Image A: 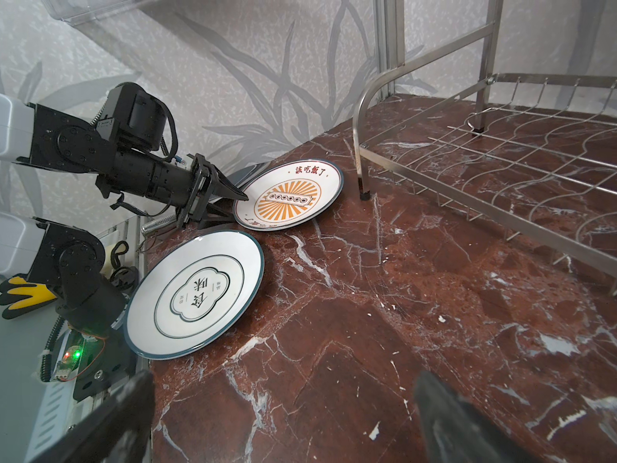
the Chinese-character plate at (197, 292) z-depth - 352 mm
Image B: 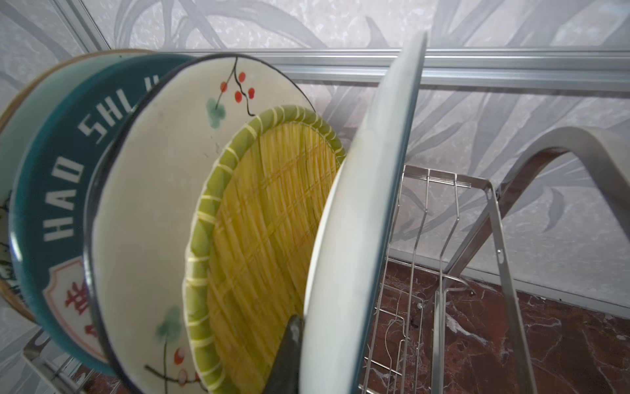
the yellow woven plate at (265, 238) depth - 122 mm
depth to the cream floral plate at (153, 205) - 88 mm
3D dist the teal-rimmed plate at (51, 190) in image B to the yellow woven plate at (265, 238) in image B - 95 mm
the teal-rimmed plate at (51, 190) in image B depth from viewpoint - 96 mm
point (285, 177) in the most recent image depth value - 136 mm
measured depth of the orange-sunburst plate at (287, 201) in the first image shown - 468 mm
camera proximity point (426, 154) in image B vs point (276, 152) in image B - point (276, 152) in image B
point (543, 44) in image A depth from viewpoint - 486 mm
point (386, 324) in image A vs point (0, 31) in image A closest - point (386, 324) in image A
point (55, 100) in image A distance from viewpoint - 447 mm
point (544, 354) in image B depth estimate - 378 mm
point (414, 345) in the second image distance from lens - 406 mm
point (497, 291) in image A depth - 270 mm
